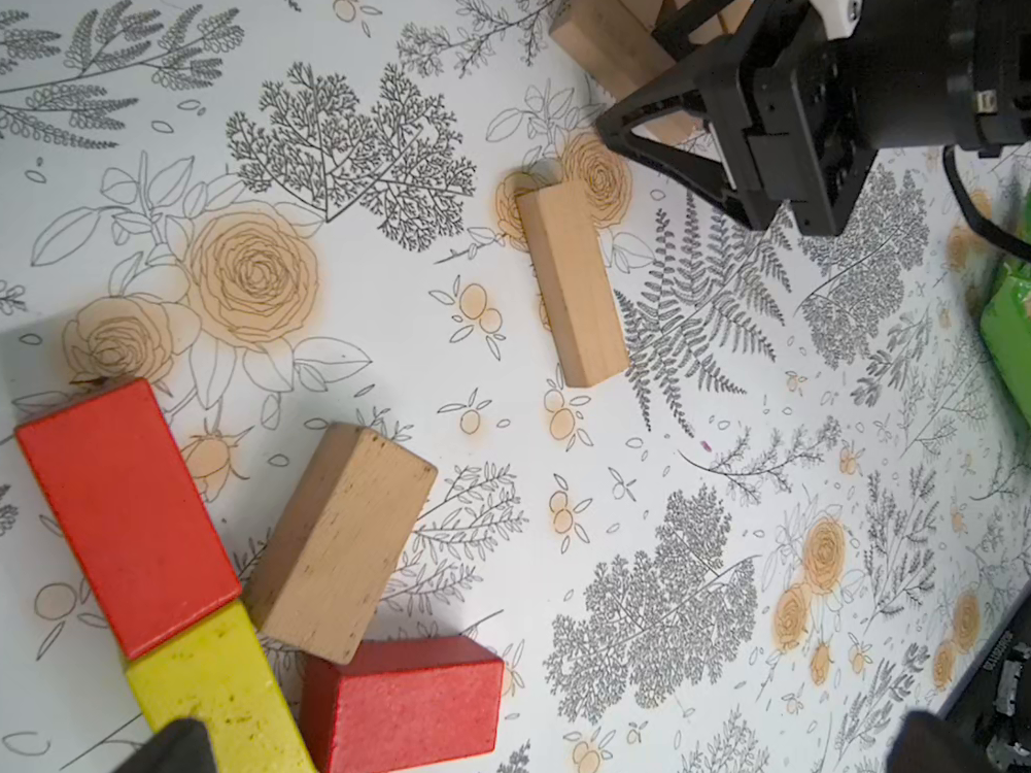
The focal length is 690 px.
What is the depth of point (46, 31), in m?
0.186
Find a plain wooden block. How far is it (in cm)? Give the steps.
Position in the image: (341, 532)
Endpoints: (281, 514), (395, 568)
Size in pixels = sqrt((395 - 281)^2 + (568 - 514)^2) = 126 px
True size: about 3.8 cm
Depth = focal length * true size / size in pixels = 690 * 3.8 / 126 = 20.8 cm
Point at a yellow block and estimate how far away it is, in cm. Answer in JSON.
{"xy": [204, 674], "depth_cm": 17.8}
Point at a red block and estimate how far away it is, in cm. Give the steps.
Position in the image: (122, 494)
Endpoints: (79, 403), (188, 625)
Size in pixels = sqrt((188 - 79)^2 + (625 - 403)^2) = 247 px
True size: about 5.8 cm
Depth = focal length * true size / size in pixels = 690 * 5.8 / 247 = 16.2 cm
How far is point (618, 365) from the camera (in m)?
0.282
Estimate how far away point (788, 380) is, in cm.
37.2
